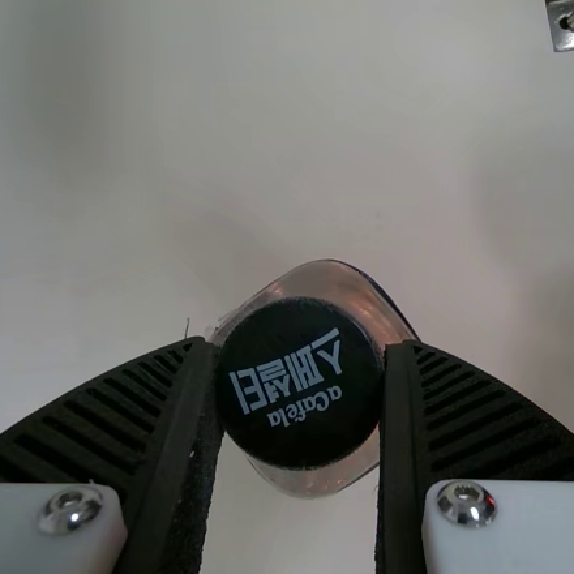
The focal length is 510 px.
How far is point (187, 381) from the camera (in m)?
0.107
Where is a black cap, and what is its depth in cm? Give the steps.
Position in the image: (299, 371)
Edges: (293, 468), (304, 299)
Apparent size = sqrt((304 - 293)^2 + (468 - 299)^2) = 169 px
True size: about 3.9 cm
Depth = focal length * true size / apparent size = 510 * 3.9 / 169 = 11.8 cm
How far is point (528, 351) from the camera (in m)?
0.281
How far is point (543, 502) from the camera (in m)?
0.067
